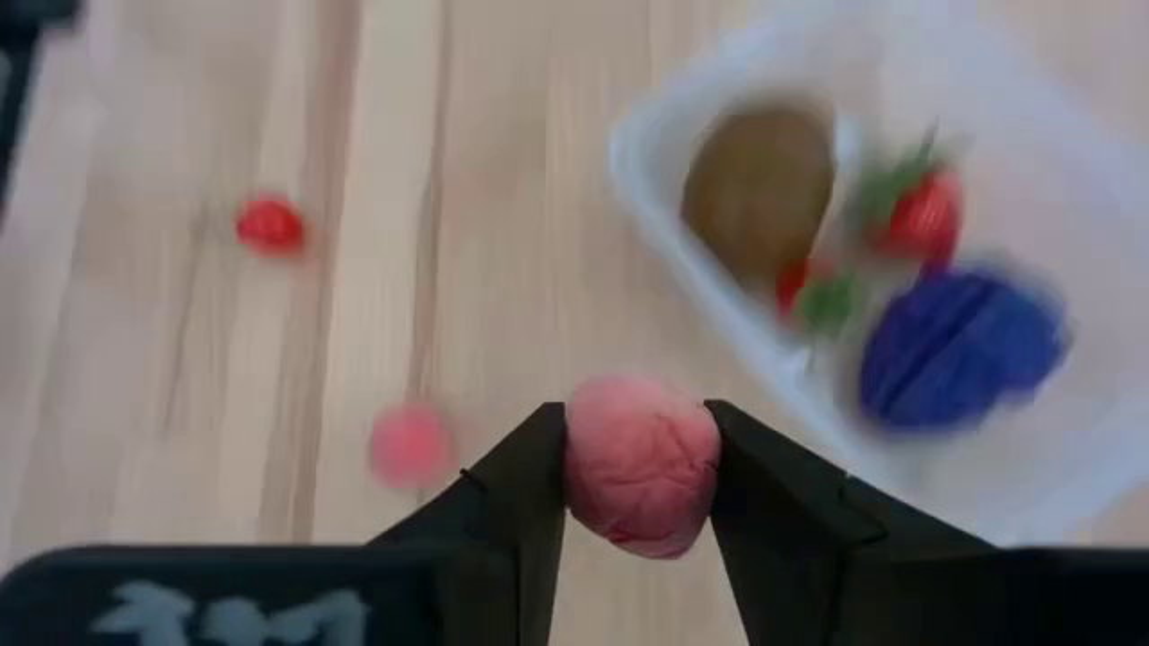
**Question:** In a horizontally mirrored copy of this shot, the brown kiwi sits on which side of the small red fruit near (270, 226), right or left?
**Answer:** Left

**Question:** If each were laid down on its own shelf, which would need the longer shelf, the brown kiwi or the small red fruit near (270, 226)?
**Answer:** The brown kiwi

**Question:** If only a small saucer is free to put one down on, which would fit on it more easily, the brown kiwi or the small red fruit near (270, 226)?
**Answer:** The small red fruit

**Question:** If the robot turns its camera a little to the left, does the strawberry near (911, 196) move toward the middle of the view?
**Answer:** No

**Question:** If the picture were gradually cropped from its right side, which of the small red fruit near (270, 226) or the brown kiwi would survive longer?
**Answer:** The small red fruit

